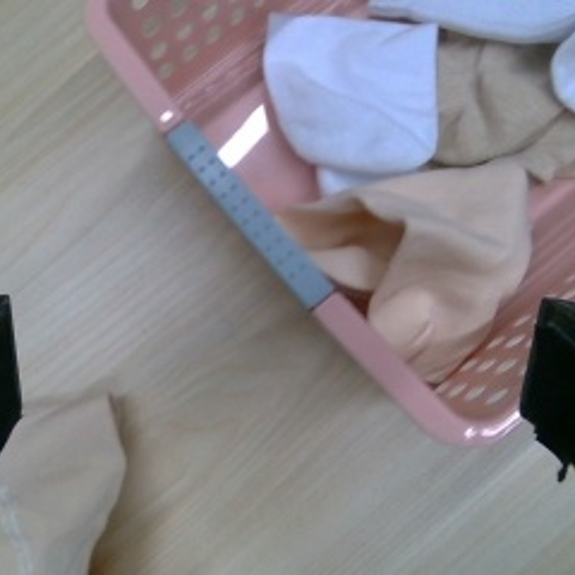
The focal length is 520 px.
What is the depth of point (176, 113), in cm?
18.3
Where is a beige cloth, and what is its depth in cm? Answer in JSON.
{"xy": [418, 238], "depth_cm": 18.3}
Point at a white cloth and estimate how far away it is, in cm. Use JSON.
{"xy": [350, 68], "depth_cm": 24.9}
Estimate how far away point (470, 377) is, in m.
0.203
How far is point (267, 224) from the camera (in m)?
0.173
